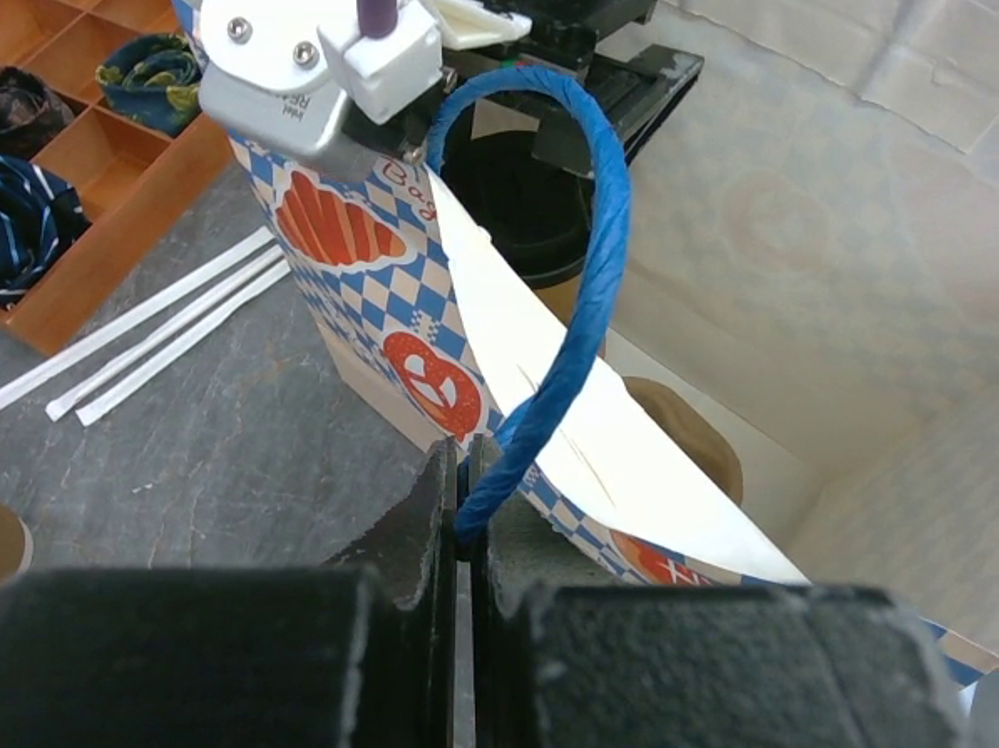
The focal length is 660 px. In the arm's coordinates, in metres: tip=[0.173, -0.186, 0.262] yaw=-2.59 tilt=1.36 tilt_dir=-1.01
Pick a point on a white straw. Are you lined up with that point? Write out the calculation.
White straw: pixel (19, 387)
Where the gripper would land if lowered vertically: (494, 610)
Error right in the image ≈ -0.323 m
Error up in the image ≈ 0.145 m
Image right, in the arm's axes = (cos(yaw), sin(yaw)) = (cos(-2.59), sin(-2.59)) = (-0.852, -0.524)
Image up, in the arm's axes = (-sin(yaw), cos(yaw)) = (0.524, -0.852)
Move = error right * image right + error up * image up = -0.323 * (-0.852, -0.524) + 0.145 * (0.524, -0.852) = (0.351, 0.046) m
Goal = tip + move = (0.173, -0.186) + (0.351, 0.046) = (0.524, -0.140) m
Distance to move = sqrt(0.351^2 + 0.046^2) = 0.354 m
Lined up (within 0.02 m)? 0.354 >= 0.02, so no
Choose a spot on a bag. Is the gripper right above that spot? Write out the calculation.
Bag: pixel (606, 487)
Where the gripper would land if lowered vertically: (494, 610)
Error right in the image ≈ 0.034 m
Error up in the image ≈ -0.002 m
Image right, in the arm's axes = (cos(yaw), sin(yaw)) = (cos(-2.59), sin(-2.59)) = (-0.852, -0.524)
Image up, in the arm's axes = (-sin(yaw), cos(yaw)) = (0.524, -0.852)
Move = error right * image right + error up * image up = 0.034 * (-0.852, -0.524) + (-0.002) * (0.524, -0.852) = (-0.030, -0.016) m
Goal = tip + move = (0.173, -0.186) + (-0.030, -0.016) = (0.143, -0.202) m
Distance to move = sqrt((-0.030)^2 + (-0.016)^2) = 0.034 m
Lined up (within 0.02 m)? 0.034 >= 0.02, so no
